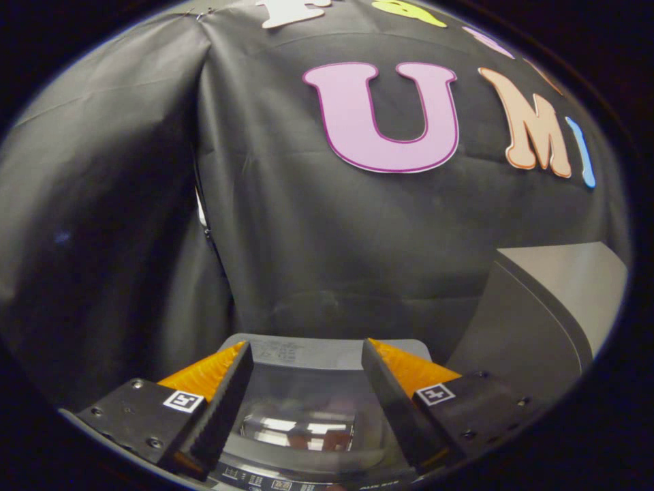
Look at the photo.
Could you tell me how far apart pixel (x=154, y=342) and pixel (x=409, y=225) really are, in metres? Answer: 0.486
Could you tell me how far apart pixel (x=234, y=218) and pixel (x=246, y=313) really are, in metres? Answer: 0.203
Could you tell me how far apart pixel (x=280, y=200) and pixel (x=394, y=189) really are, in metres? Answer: 0.160
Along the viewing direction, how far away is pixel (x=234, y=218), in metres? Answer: 0.318
